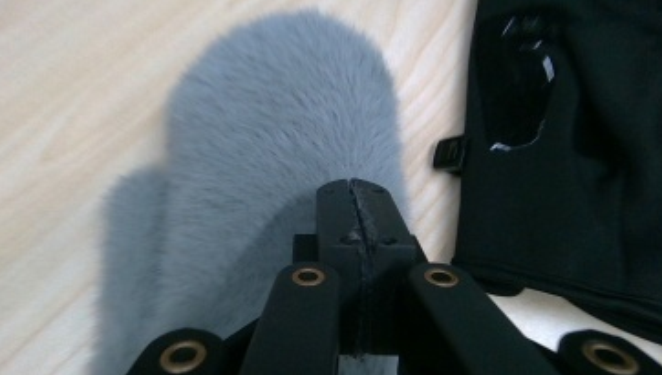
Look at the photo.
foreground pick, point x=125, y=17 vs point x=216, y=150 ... Point x=216, y=150
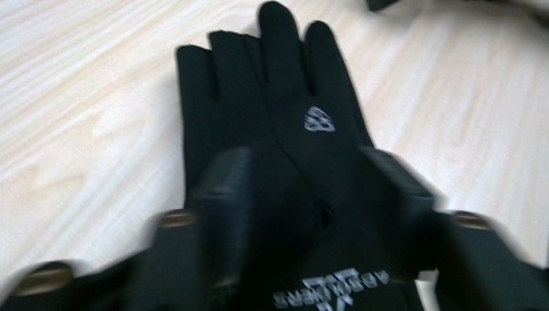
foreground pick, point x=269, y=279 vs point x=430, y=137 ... Point x=269, y=279
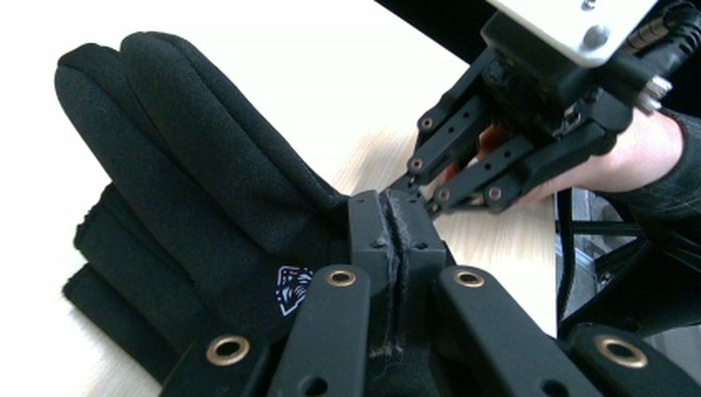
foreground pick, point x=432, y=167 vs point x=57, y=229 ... Point x=57, y=229
